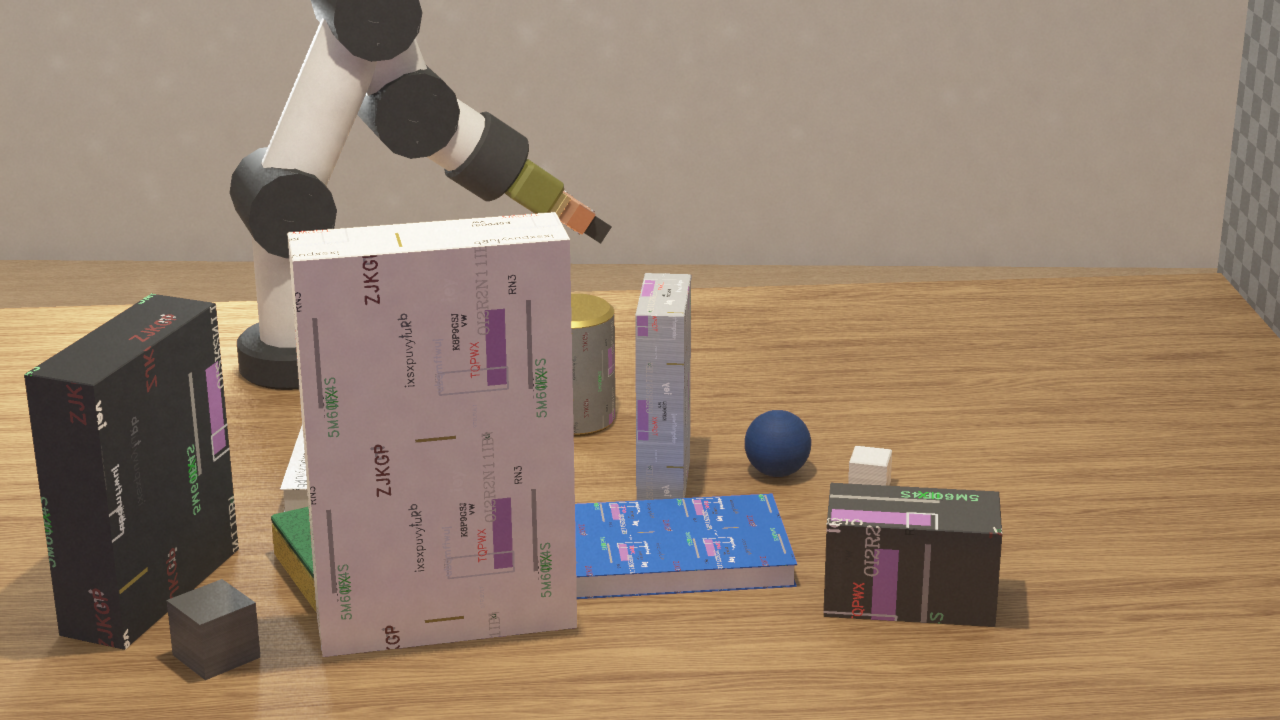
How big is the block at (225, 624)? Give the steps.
Physical span ~ 6.6 cm
Opposite edges: (172, 645), (256, 613)
Span in pixels = sqrt((256 - 172)**2 + (645 - 613)**2) = 90 px
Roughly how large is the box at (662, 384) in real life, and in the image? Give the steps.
Physical span ~ 18.3 cm
Opposite edges: (662, 274), (662, 498)
Span in pixels = 498 - 274 = 224 px
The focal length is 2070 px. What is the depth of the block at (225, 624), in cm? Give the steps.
Distance from the camera = focal length * physical span / span in pixels = 2070 * 6.6 / 90 = 151.8 cm
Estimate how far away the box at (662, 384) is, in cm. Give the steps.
Distance from the camera = focal length * physical span / span in pixels = 2070 * 18.3 / 224 = 169.1 cm
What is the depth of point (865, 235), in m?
4.782
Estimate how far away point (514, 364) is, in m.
1.438
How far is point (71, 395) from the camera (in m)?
1.433
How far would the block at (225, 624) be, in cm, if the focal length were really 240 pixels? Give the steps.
Distance from the camera = focal length * physical span / span in pixels = 240 * 6.6 / 90 = 17.6 cm
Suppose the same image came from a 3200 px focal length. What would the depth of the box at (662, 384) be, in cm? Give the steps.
Distance from the camera = focal length * physical span / span in pixels = 3200 * 18.3 / 224 = 261.4 cm
